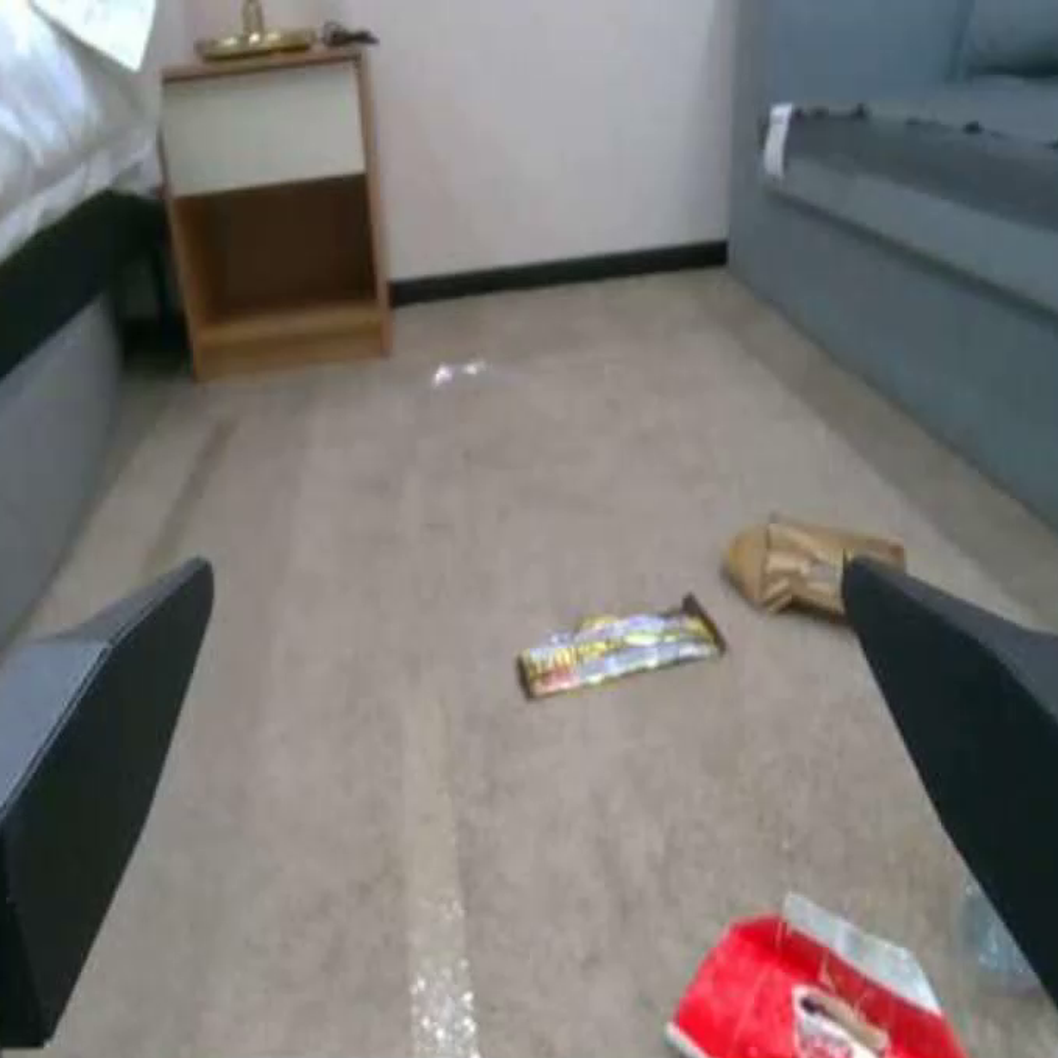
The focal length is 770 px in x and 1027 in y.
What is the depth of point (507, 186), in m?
1.759
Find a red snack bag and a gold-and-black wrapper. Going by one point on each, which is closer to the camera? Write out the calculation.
Red snack bag: at (817, 1012), depth ≈ 43.2 cm
Gold-and-black wrapper: at (617, 647), depth ≈ 76.3 cm
Compare the depths: 43.2 < 76.3
Answer: red snack bag
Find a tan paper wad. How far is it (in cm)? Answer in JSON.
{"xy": [804, 564], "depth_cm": 78.2}
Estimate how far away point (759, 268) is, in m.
1.621
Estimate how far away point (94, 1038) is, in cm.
50.8
